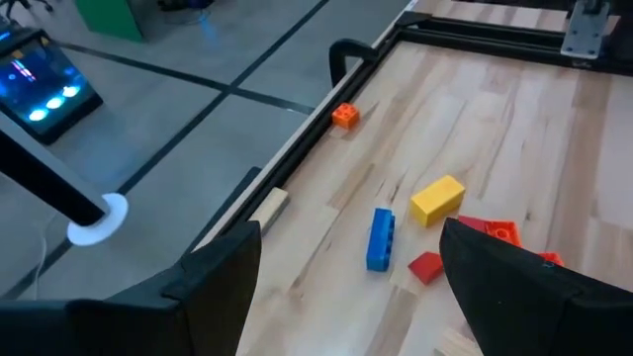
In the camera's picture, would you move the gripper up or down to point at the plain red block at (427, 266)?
down
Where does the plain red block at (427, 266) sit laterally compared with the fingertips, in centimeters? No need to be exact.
right: 11
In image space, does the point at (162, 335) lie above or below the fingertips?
below
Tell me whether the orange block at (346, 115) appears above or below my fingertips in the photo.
above
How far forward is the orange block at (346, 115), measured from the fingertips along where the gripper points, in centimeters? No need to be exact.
42
